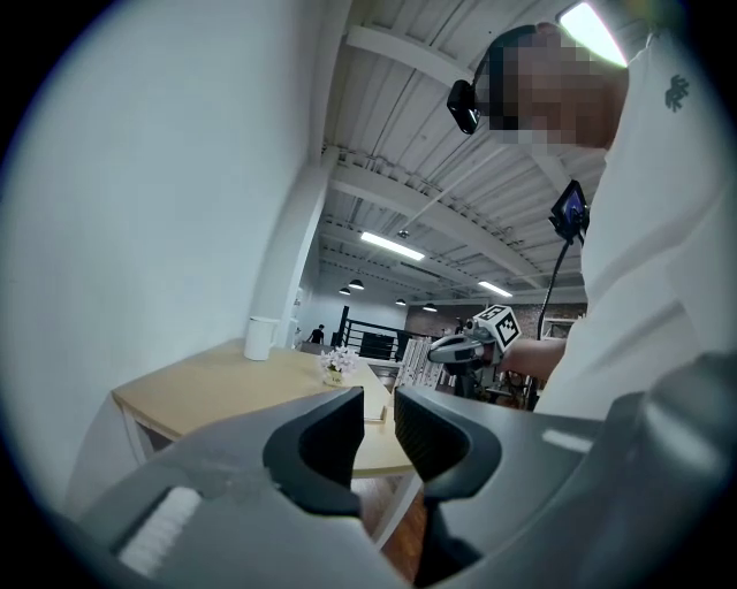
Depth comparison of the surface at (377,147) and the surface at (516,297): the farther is the surface at (516,297).
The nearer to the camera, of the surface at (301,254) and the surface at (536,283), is the surface at (301,254).
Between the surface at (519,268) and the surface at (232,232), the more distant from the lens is the surface at (519,268).
